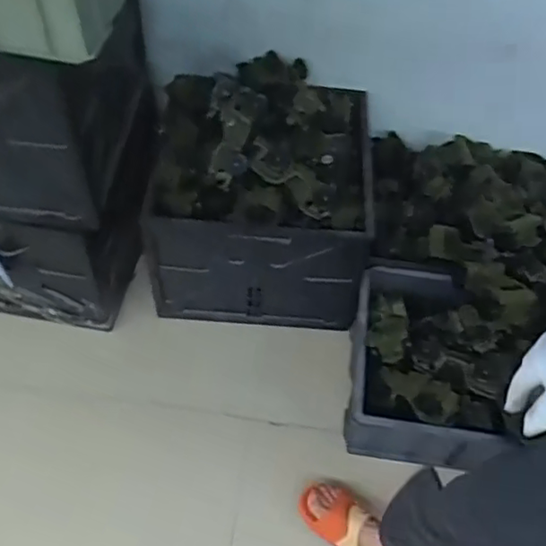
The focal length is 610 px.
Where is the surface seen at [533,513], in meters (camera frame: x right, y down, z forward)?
(0.277, 0.256, 0.650)

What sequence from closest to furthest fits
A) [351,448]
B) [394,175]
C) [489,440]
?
[489,440] < [351,448] < [394,175]

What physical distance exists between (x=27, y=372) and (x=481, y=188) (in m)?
1.029

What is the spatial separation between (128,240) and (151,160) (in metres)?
0.182

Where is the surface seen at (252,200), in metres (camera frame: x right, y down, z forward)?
(-0.037, -0.129, 1.095)

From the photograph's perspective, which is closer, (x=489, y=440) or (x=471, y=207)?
(x=489, y=440)

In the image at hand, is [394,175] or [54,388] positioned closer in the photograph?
[54,388]

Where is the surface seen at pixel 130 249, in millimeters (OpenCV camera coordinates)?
(-302, -49, 1308)

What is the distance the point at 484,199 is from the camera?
1.262 meters

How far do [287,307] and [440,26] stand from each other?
610mm

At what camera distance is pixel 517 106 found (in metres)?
1.335

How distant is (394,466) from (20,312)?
82.2cm

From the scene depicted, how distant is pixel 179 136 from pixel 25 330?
513mm

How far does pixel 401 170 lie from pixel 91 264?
0.690m

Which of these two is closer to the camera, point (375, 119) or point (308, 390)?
point (308, 390)

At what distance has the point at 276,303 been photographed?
4.174 feet

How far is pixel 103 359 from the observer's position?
1256 millimetres

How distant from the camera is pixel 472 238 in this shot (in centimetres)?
122.9

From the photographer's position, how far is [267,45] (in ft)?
4.356

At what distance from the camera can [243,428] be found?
4.008 feet

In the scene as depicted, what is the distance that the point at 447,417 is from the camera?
1057 millimetres

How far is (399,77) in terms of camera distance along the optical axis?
52.01 inches

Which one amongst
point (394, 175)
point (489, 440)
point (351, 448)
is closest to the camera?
point (489, 440)
